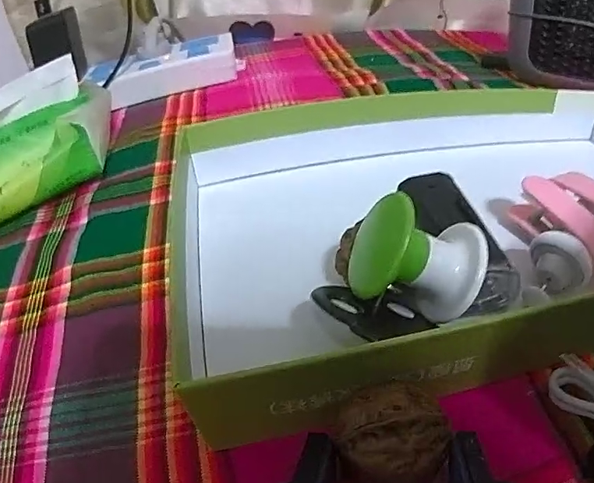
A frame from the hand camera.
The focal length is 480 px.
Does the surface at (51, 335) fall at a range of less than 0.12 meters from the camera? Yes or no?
No.
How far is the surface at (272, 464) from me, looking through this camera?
13 centimeters.
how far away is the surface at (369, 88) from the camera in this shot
34 centimeters.
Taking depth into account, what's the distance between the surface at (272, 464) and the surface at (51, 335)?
11 centimeters.
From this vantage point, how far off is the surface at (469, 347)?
12 centimeters.
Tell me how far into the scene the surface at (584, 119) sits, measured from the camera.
25 centimeters.
